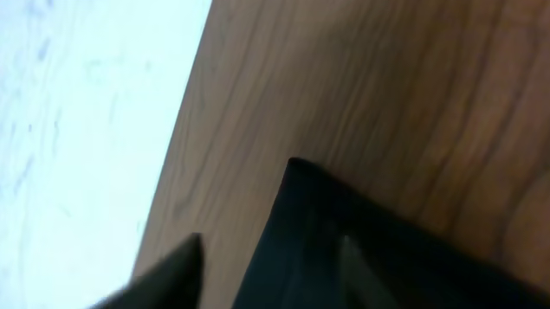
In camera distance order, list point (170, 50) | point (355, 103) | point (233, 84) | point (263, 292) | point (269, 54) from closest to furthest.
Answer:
point (355, 103) < point (263, 292) < point (269, 54) < point (233, 84) < point (170, 50)

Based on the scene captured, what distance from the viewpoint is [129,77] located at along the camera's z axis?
0.277 metres

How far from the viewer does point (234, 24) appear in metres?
0.251

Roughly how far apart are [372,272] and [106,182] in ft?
1.003

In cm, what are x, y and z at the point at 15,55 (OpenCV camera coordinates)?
(-21.3, -8.1, 22.6)

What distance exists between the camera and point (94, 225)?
304 millimetres

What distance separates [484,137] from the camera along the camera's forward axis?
10.1 centimetres

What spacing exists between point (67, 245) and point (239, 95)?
250 mm

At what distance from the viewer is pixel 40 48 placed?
9.20 inches

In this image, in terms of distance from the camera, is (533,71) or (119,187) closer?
(533,71)

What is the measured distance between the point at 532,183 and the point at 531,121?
20 millimetres

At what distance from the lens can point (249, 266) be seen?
188 mm

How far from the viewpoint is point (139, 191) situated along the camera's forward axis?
12.62 inches

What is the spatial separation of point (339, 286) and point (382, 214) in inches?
1.65

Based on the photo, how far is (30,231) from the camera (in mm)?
272

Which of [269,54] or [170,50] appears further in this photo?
[170,50]

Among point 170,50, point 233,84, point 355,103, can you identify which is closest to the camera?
point 355,103

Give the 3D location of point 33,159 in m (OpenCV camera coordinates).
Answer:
(-0.223, 0.005, 0.255)

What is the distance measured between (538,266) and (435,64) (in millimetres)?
80

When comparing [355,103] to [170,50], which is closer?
[355,103]

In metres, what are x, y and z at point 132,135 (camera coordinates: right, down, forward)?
(-0.151, -0.020, 0.296)

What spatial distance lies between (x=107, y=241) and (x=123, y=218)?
0.105 feet

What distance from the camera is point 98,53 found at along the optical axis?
256 millimetres
